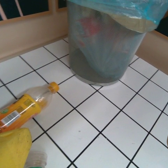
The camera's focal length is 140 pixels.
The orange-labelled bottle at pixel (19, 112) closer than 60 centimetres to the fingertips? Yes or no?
Yes
